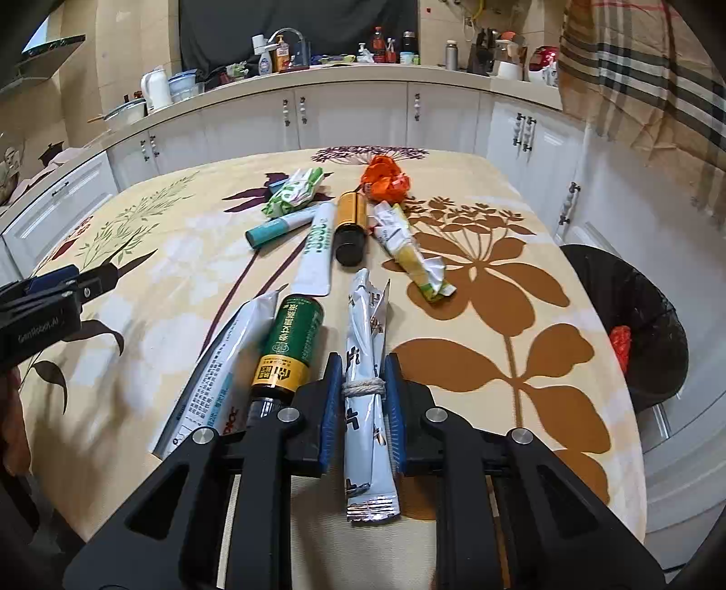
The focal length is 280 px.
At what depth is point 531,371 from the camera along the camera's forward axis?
12.3 cm

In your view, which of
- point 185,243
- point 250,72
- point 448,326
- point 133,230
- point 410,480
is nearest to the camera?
point 410,480

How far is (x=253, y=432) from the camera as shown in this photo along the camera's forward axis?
0.068m

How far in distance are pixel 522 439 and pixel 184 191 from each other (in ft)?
1.516

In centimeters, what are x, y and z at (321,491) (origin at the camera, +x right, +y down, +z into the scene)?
(-1.7, 7.8, 8.9)

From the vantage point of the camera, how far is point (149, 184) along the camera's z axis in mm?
418

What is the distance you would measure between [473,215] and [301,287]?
0.541 ft

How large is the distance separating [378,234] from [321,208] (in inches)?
2.39

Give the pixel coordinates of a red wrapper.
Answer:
(620, 341)

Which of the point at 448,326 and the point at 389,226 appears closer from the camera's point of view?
the point at 448,326

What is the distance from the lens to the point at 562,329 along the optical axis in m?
0.140

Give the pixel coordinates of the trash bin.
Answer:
[654,327]

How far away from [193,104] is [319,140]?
2.019 feet

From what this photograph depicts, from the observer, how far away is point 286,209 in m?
0.232

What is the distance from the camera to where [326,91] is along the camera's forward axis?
34.44 inches

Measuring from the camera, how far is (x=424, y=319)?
0.152 metres

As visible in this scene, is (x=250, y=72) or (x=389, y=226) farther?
(x=250, y=72)

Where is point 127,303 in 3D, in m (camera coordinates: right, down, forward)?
(-0.194, 0.009, 0.167)

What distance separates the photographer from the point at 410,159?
35.6cm
